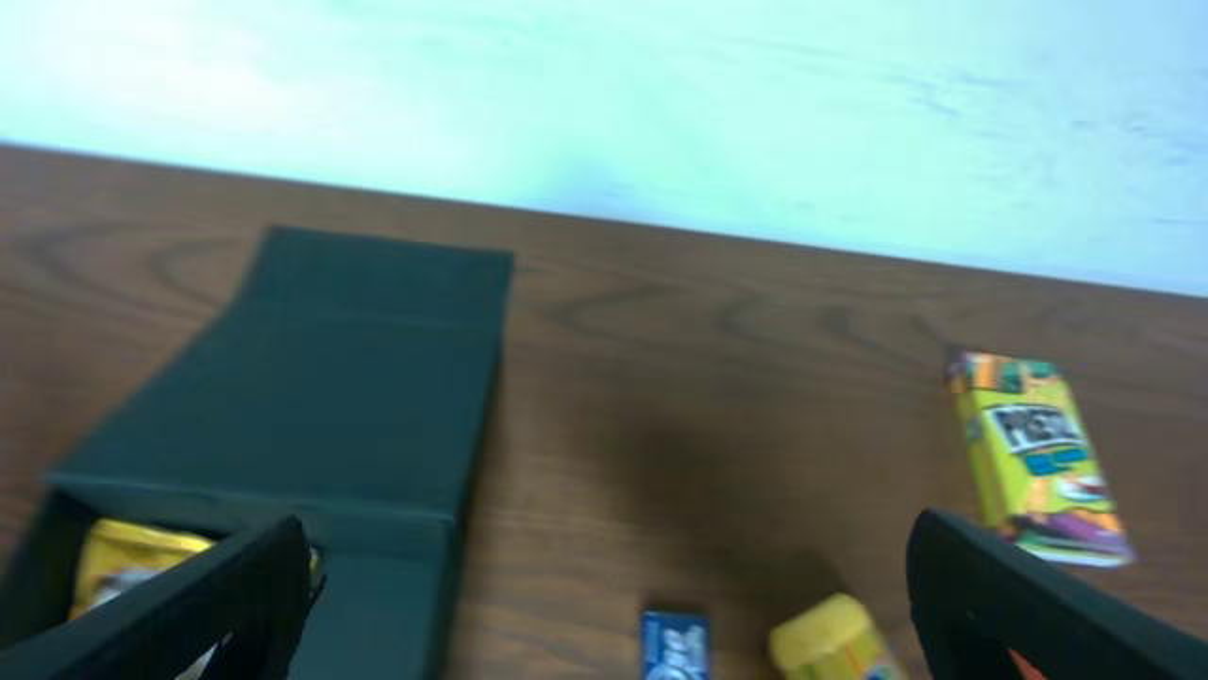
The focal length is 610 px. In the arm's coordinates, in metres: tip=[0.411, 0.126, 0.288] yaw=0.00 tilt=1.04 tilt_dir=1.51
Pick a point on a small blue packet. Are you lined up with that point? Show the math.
Small blue packet: at (676, 645)
Going straight down, the gripper lands: below the picture
Offset right in the picture ≈ 0.071 m
Offset up in the picture ≈ 0.030 m
Picture right, in the arm's axes = (cos(yaw), sin(yaw)) = (cos(0.00), sin(0.00)) = (1.000, 0.000)
Picture up, in the arm's axes = (-sin(yaw), cos(yaw)) = (0.000, 1.000)
Move = offset right × picture right + offset up × picture up = 0.071 × (1.000, 0.000) + 0.030 × (0.000, 1.000) = (0.071, 0.030) m
Goal = tip + move = (0.411, 0.126) + (0.071, 0.030) = (0.482, 0.156) m
Length of the move = √(0.071² + 0.030²) = 0.077 m
Lined up (within 0.02 m)? 0.077 ≥ 0.02, so no
